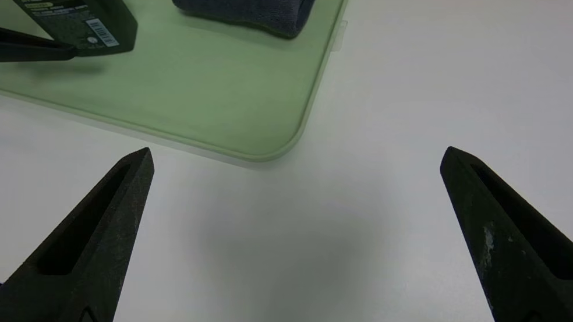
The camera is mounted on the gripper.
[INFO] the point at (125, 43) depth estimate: 32.3 cm.
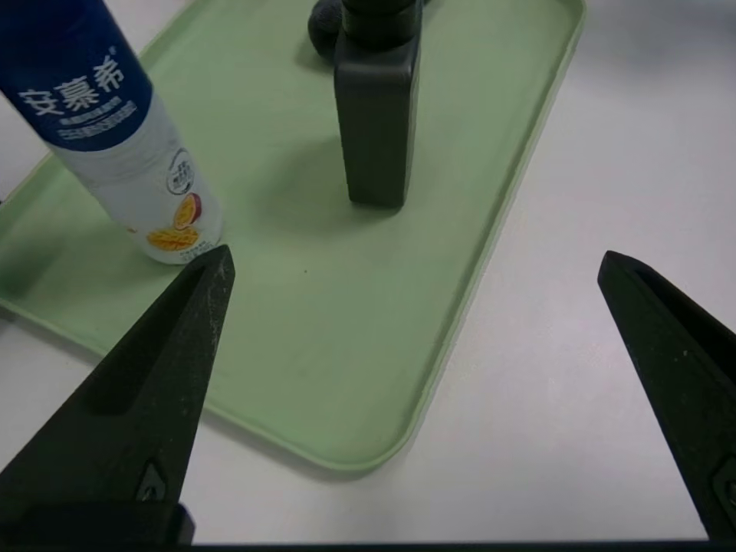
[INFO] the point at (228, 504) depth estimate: 23.1 cm.
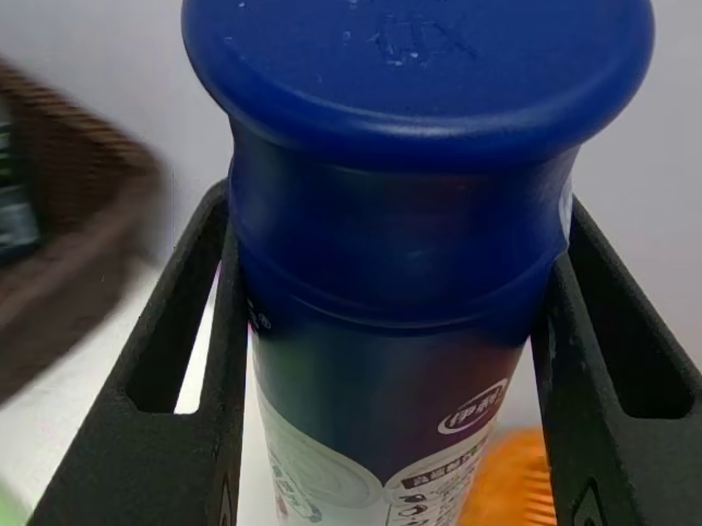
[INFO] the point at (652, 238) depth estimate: 24.8 cm.
